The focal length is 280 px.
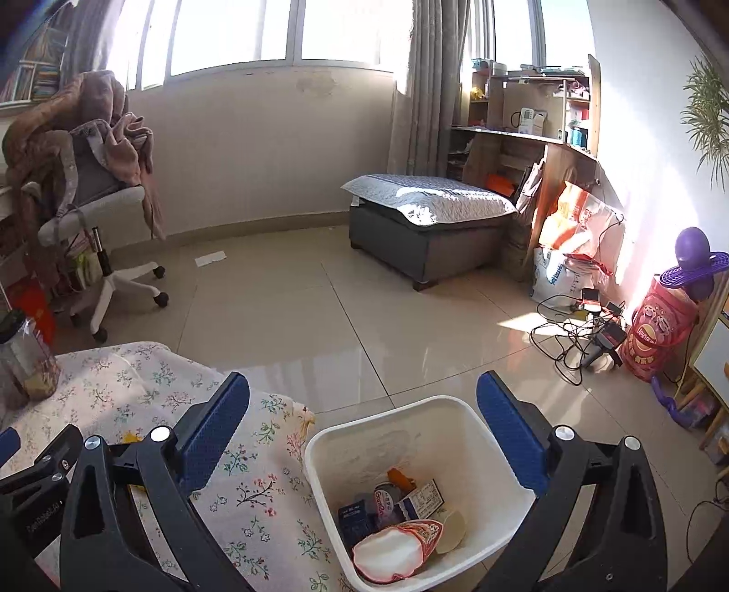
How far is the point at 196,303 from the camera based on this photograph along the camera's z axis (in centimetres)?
97.6

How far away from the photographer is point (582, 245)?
895mm

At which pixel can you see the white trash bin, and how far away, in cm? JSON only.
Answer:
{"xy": [319, 456], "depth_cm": 29.4}

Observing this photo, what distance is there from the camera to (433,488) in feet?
1.297

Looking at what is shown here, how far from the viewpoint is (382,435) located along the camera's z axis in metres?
0.342

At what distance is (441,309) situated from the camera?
1006 millimetres

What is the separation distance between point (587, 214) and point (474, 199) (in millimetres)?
511

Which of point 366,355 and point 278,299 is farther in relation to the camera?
point 278,299

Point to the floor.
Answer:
[501, 387]

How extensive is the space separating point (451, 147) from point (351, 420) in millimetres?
1605

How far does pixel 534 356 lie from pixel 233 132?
1.813 meters

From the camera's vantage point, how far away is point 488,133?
123.7 centimetres

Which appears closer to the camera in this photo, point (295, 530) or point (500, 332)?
point (295, 530)

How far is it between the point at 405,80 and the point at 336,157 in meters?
0.642

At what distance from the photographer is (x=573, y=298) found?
0.957 m

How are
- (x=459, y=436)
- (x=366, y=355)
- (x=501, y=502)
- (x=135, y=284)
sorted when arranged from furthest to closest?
(x=135, y=284) > (x=366, y=355) > (x=459, y=436) > (x=501, y=502)

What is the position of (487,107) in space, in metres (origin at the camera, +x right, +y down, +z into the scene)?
(0.830, -1.287, 1.449)

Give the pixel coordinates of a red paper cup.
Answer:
(397, 544)

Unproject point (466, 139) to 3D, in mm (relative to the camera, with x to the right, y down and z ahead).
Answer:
(614, -956, 1427)

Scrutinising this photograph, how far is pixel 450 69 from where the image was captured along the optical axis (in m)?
1.220
